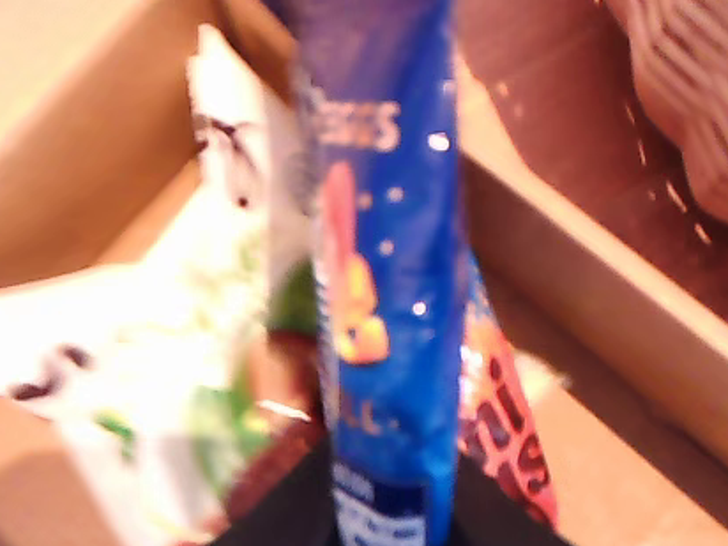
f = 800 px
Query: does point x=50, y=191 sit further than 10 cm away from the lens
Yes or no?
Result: Yes
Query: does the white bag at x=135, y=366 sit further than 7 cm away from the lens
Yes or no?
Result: Yes
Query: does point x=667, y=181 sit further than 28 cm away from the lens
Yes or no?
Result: No
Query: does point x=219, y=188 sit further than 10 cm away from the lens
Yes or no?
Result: Yes
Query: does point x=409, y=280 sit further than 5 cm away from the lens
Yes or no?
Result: Yes
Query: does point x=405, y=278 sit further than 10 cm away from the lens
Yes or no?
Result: No
